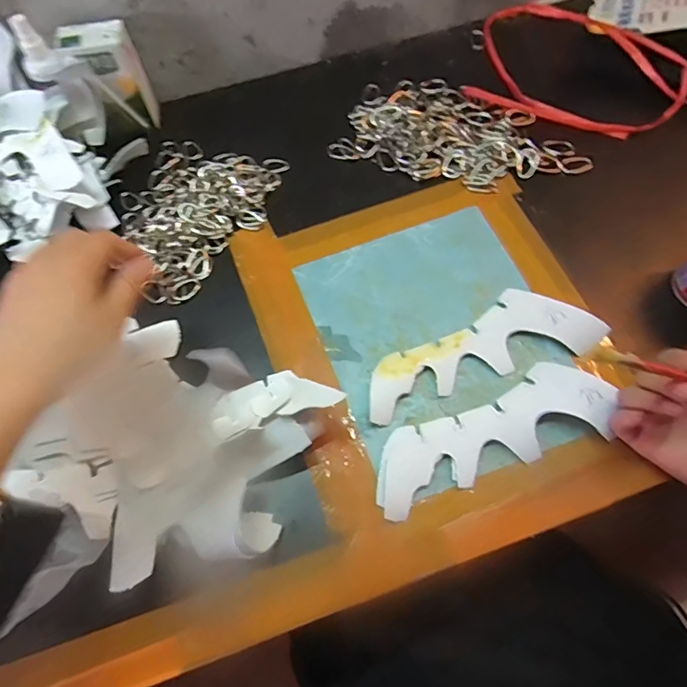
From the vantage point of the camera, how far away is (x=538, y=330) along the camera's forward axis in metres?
0.428

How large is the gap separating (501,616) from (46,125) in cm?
69.6

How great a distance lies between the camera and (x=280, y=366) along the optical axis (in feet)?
1.421

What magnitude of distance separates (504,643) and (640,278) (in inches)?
15.82

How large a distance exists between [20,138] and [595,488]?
64.4 centimetres

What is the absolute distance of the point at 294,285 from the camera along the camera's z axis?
1.535 ft

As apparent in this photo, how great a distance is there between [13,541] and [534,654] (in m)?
0.481

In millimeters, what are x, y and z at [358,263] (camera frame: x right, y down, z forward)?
(15, -82, 475)

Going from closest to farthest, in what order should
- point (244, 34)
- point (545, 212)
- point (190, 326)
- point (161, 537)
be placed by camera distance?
point (161, 537) → point (190, 326) → point (545, 212) → point (244, 34)

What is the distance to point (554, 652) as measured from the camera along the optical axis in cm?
47.0

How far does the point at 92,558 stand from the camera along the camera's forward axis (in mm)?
365

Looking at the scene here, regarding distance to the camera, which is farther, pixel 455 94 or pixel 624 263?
pixel 455 94

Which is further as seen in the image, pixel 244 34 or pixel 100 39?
pixel 244 34

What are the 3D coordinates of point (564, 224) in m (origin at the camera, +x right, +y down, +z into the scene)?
(0.236, -0.127, 0.499)

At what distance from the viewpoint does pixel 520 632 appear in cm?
48.5

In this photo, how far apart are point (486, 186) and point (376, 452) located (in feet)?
1.046

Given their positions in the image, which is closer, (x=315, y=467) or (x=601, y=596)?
(x=315, y=467)

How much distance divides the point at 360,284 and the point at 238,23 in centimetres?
35.9

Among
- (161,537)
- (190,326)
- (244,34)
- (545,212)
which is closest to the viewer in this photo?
(161,537)

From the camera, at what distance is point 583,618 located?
475 millimetres

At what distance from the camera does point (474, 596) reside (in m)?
0.507

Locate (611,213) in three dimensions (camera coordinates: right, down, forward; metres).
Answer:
(0.288, -0.140, 0.504)

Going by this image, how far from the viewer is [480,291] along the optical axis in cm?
45.9
